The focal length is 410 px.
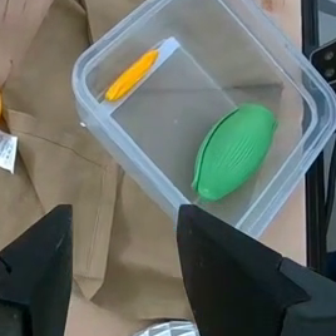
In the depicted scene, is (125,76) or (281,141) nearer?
(125,76)

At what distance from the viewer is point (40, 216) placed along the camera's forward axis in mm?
290

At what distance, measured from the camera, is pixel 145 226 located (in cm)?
32.3

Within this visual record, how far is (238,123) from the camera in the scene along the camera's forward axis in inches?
13.42

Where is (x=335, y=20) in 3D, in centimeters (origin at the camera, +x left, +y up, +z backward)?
(-71.3, 64.2, -188.8)

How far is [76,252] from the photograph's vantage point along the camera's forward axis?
0.951ft

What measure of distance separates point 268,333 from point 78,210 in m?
0.236

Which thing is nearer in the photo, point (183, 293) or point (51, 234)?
point (51, 234)

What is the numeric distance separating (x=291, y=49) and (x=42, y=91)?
203 mm

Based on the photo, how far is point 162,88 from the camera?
357 mm

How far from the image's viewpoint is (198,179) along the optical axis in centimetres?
32.9

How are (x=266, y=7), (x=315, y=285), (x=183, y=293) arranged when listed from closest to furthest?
(x=315, y=285), (x=183, y=293), (x=266, y=7)

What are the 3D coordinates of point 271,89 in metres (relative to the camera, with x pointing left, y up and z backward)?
(-0.095, 0.074, -0.402)

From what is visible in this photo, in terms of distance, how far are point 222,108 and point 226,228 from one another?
30.0 centimetres

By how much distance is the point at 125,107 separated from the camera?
0.338m

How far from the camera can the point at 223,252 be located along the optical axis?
0.266 ft

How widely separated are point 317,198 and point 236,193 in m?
0.112
